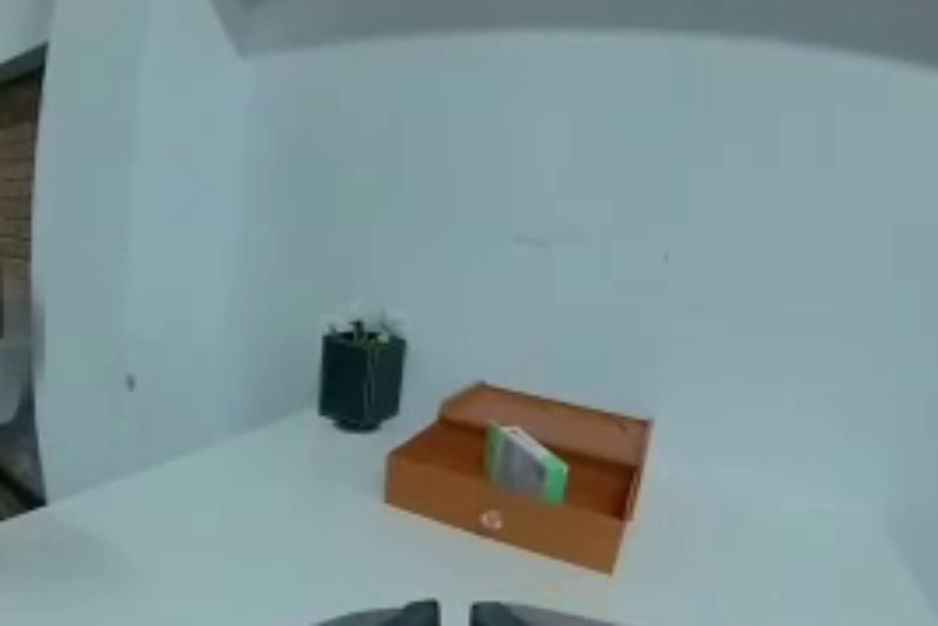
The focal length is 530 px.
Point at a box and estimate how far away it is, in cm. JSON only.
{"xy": [432, 477], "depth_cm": 57.1}
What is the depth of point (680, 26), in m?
0.661
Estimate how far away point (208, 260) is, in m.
1.020
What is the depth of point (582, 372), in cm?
78.3
